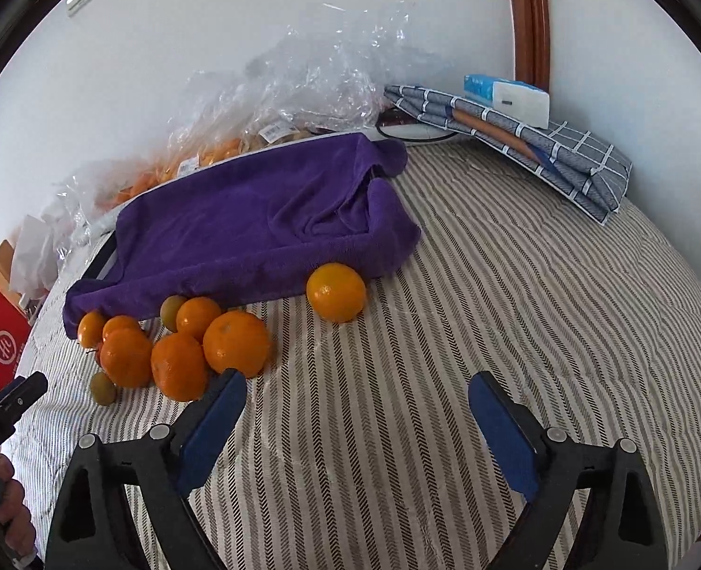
* **camera-nearest of the spot at pixel 598,213 and the spot at pixel 474,415:** spot at pixel 474,415
* **camera-to-spot at pixel 493,121 distance (inches):** 9.5
* **the spot at pixel 257,204 depth from viewpoint (inches):** 11.1
* **range to the spot at pixel 248,527 (inches):** 3.8
* **depth to the spot at pixel 424,299 (inches):** 6.9
* **camera-to-spot at pixel 303,274 distance (inches):** 7.0
